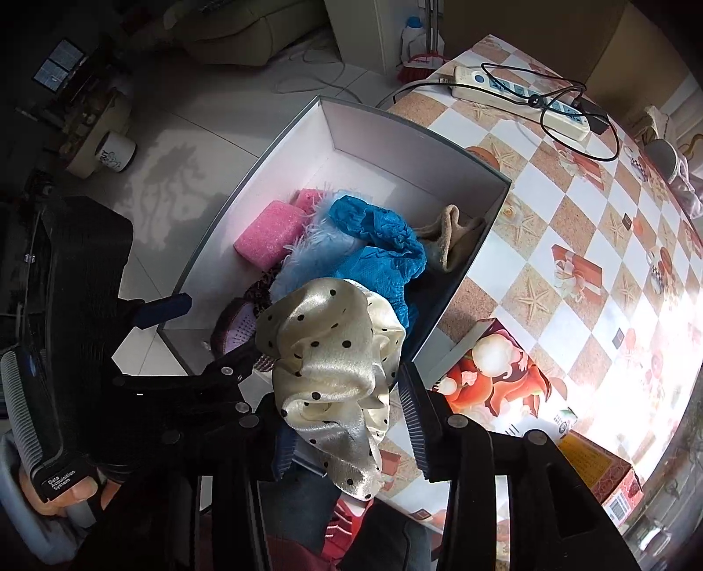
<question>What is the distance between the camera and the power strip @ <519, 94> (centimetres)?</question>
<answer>23.2 cm</answer>
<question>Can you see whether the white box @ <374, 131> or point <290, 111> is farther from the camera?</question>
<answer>point <290, 111></answer>
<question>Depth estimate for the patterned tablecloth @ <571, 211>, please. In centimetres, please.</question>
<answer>25.6 cm</answer>
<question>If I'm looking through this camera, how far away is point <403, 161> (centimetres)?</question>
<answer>25.7 cm</answer>
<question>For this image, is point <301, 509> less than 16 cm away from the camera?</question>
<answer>no</answer>
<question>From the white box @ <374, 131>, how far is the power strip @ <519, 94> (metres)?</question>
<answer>0.226 m</answer>
